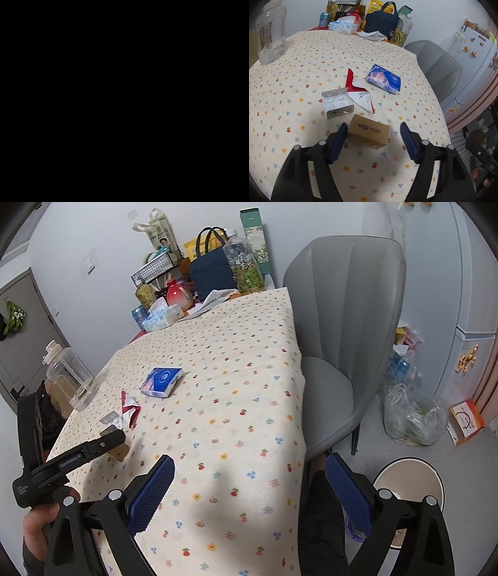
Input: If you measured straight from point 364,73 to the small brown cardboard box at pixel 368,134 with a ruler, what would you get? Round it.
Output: The direct distance between point 364,73 and the small brown cardboard box at pixel 368,134 works out to 6 in.
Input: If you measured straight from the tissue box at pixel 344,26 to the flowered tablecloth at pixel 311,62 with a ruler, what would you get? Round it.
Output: The direct distance between the tissue box at pixel 344,26 and the flowered tablecloth at pixel 311,62 works out to 12 in.
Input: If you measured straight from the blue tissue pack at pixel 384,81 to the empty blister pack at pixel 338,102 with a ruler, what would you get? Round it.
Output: The direct distance between the blue tissue pack at pixel 384,81 and the empty blister pack at pixel 338,102 works out to 4 in.
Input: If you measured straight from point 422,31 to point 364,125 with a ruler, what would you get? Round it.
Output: The direct distance between point 422,31 and point 364,125 works out to 43 in.
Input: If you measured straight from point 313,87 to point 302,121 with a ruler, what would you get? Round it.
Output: The direct distance between point 313,87 and point 302,121 works out to 3 in.
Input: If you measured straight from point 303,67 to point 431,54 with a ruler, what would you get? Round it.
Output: The direct distance between point 303,67 and point 431,54 works out to 29 in.
